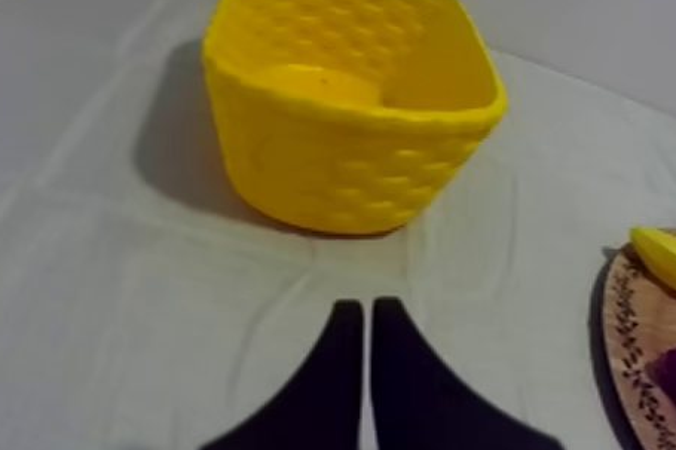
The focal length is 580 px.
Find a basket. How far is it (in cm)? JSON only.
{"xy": [367, 124], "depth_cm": 30.7}
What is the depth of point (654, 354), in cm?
37.5
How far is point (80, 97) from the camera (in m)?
0.443
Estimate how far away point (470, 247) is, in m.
0.422
